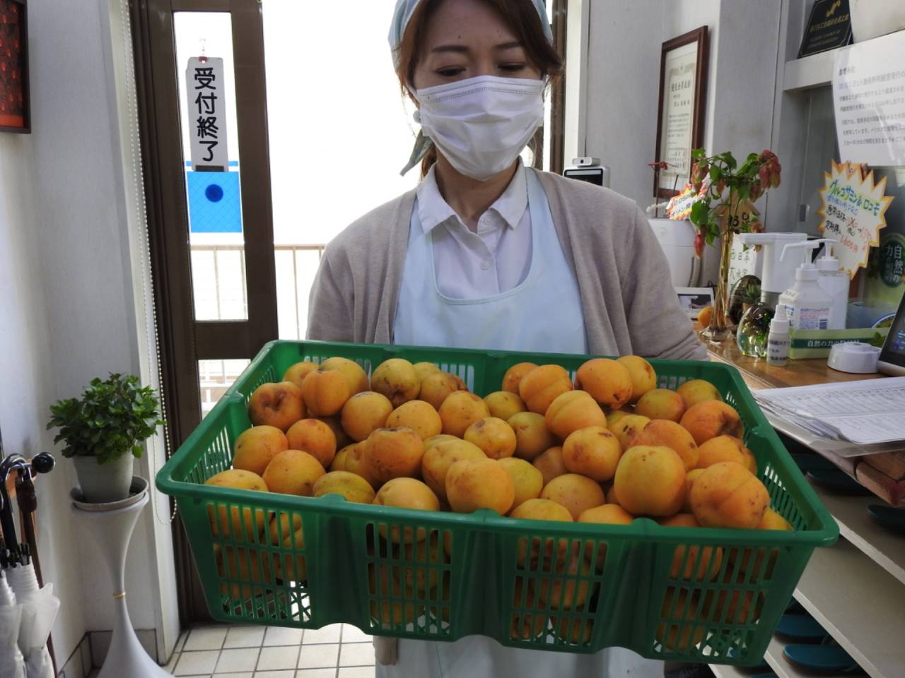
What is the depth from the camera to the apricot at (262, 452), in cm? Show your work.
Edge pixels: (234, 448), (288, 448)
True span parallel to the image plane ≈ 6.1 cm
Span in the image = 288 - 234 = 54 px
Focal length ≈ 730 px
Depth = focal length · true span / span in the image = 730 · 6.1 / 54 = 82.5 cm
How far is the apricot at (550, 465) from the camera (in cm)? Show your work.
Edge pixels: (533, 464), (562, 448)
True span parallel to the image plane ≈ 3.9 cm
Span in the image = √((562 - 533)² + (464 - 448)²) = 33 px
Depth = focal length · true span / span in the image = 730 · 3.9 / 33 = 86.3 cm
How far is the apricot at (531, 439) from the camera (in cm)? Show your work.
Edge pixels: (517, 413), (539, 455)
True span parallel to the image plane ≈ 5.8 cm
Span in the image = √((539 - 517)² + (455 - 413)²) = 47 px
Depth = focal length · true span / span in the image = 730 · 5.8 / 47 = 90.1 cm
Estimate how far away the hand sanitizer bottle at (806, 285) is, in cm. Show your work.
Edge pixels: (803, 241), (803, 329)
True span parallel to the image plane ≈ 22.3 cm
Span in the image = 329 - 241 = 88 px
Depth = focal length · true span / span in the image = 730 · 22.3 / 88 = 185.0 cm
